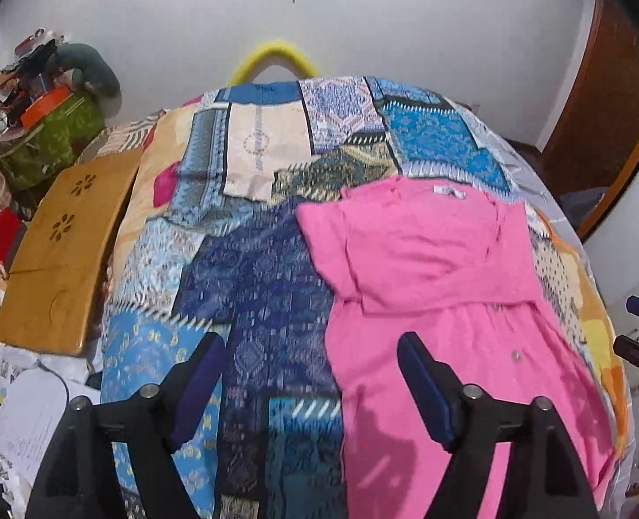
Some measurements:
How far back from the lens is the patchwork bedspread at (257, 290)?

0.273 meters

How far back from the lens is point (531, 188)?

0.504 meters

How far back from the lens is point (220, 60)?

1.009 meters

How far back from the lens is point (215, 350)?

0.100 meters

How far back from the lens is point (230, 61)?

1.029 meters

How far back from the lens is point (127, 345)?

0.229 meters

